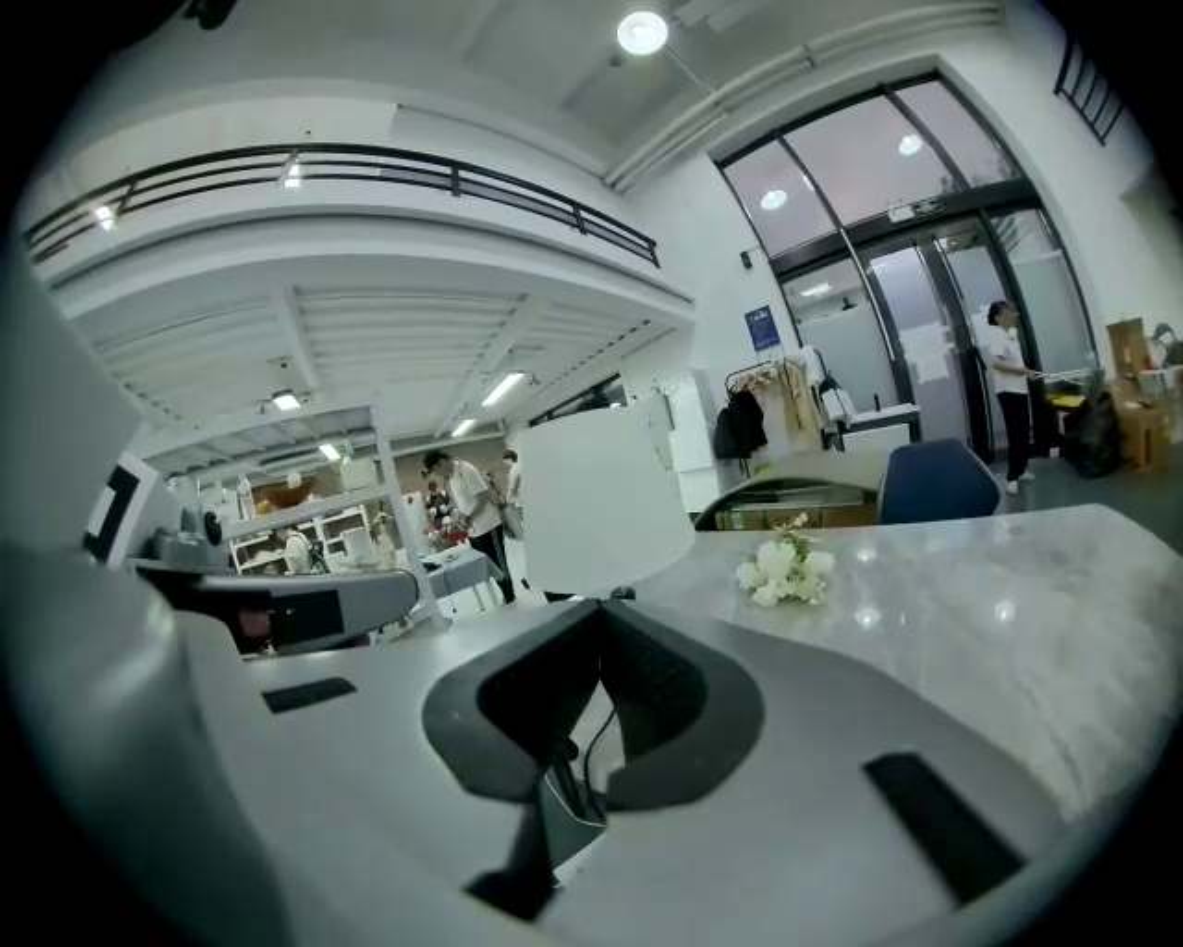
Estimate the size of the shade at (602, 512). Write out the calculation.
Actual span: about 17.4 cm
Edge pixels: (580, 412), (619, 587)
Apparent span = sqrt((619 - 580)^2 + (587 - 412)^2) = 179 px
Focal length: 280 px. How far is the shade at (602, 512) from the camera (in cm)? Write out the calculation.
Distance = focal length * actual span / apparent span = 280 * 17.4 / 179 = 27.2 cm
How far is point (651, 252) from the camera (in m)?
3.12
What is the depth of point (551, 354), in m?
3.79
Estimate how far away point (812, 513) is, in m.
1.67
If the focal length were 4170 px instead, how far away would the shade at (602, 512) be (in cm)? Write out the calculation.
Distance = focal length * actual span / apparent span = 4170 * 17.4 / 179 = 405.4 cm
